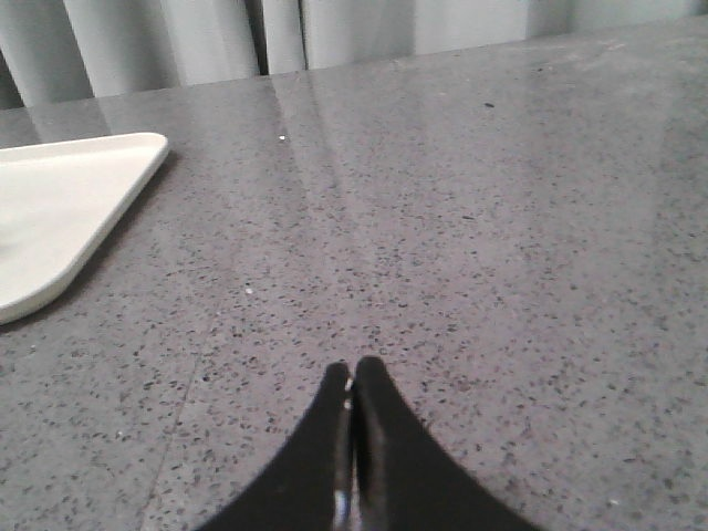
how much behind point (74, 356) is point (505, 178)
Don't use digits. Nine centimetres.
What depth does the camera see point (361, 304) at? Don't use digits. Twenty-four centimetres.
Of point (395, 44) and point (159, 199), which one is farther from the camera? Point (395, 44).
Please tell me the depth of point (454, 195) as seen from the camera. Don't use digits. Thirty-one centimetres.
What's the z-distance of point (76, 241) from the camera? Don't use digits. Thirty-two centimetres.
